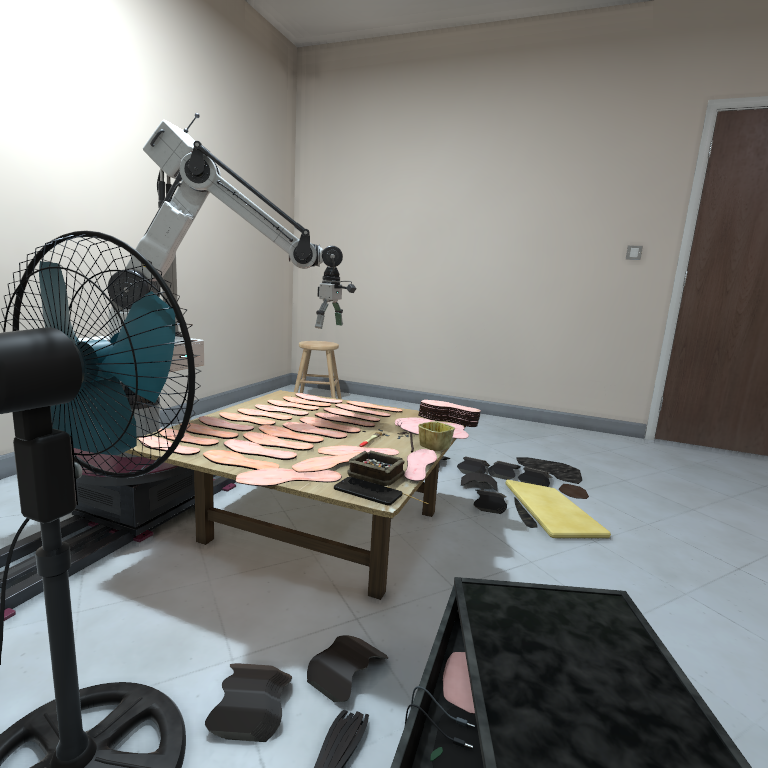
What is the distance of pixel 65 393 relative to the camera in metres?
0.700

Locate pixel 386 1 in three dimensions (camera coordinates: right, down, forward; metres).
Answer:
(0.015, -2.353, 2.881)

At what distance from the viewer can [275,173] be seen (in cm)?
348.7

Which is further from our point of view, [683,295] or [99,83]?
[683,295]

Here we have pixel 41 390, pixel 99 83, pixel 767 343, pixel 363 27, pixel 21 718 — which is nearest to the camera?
pixel 41 390

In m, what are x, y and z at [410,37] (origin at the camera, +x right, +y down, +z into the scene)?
(0.183, -2.387, 3.226)

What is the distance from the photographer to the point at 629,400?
3.130m

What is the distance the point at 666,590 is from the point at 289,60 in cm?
396.9

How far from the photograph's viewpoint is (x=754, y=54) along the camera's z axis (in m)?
2.592

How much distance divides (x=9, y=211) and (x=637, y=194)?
10.785 feet

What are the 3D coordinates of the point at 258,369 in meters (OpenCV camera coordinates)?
(-0.969, -0.112, 3.614)

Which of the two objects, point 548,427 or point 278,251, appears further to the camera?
point 278,251

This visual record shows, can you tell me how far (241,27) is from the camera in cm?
296.5

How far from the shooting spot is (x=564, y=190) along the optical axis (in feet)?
10.005

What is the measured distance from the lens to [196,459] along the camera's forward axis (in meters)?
1.315

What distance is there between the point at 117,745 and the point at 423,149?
11.404ft

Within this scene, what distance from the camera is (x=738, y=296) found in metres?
2.814

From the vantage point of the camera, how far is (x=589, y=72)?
2.885 meters

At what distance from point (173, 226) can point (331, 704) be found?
1441 mm

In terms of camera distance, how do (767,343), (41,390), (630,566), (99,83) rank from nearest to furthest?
(41,390) → (630,566) → (99,83) → (767,343)

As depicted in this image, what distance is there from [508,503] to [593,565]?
48.0cm

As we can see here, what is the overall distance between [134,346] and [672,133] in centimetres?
326.8

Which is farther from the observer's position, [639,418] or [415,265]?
[415,265]
